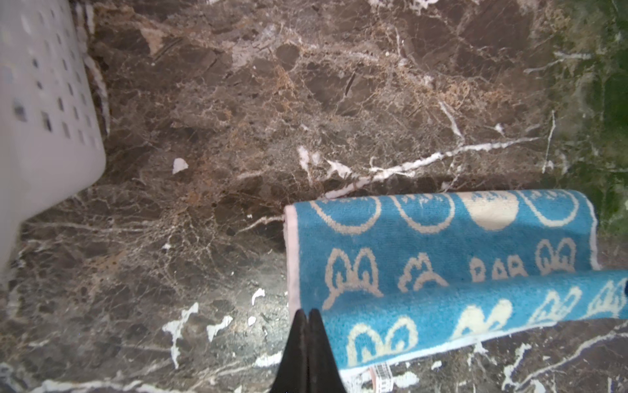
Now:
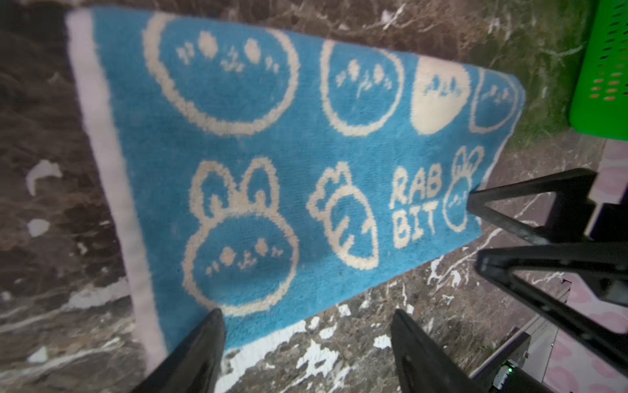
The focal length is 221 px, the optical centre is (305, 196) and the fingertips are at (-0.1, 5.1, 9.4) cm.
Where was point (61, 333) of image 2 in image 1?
[249, 379]
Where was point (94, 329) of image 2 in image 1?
[262, 380]
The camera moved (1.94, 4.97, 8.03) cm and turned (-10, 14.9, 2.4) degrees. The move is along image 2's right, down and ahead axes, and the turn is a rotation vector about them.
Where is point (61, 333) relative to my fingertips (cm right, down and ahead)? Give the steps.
Same point in image 1: (249, 379)
Lens distortion: small
With the camera's turn undone = (249, 379) rotated by (10, -14.9, -2.4) degrees = (201, 338)
Disparity in x = 201 - 61 = 140 px
Pixels from centre = 201 - 305 = -104 px
Depth = (focal length × move right - pixels from centre × move ahead) / disparity = (221 × 1.94 - (-104) × 8.03) / 140 = (428.74 - (-835.12)) / 140 = 1263.86 / 140 = 9.0 cm
Right of the camera ≈ -10.0 cm
Down from the camera ≈ 5.3 cm
From the fingertips = (right, down, depth) - fingertips = (-10.0, 5.3, 9.0) - (-0.1, 5.1, 9.4) = (-9.9, 0.2, -0.4) cm
If I closed now, would that point be between the fingertips? no
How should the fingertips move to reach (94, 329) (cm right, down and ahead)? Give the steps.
Same point in image 1: (262, 380)
Lens distortion: small
With the camera's turn undone = (262, 380) rotated by (10, -14.9, -2.4) degrees = (214, 336)
Disparity in x = 214 - 94 = 120 px
Pixels from centre = 214 - 305 = -91 px
Depth = (focal length × move right - pixels from centre × move ahead) / disparity = (221 × 1.94 - (-91) × 8.03) / 120 = (428.74 - (-730.73)) / 120 = 1159.47 / 120 = 9.7 cm
Right of the camera ≈ -9.3 cm
Down from the camera ≈ 5.5 cm
From the fingertips = (right, down, depth) - fingertips = (-9.3, 5.5, 9.7) - (-0.1, 5.1, 9.4) = (-9.2, 0.4, 0.3) cm
If I closed now, would that point be between the fingertips? no
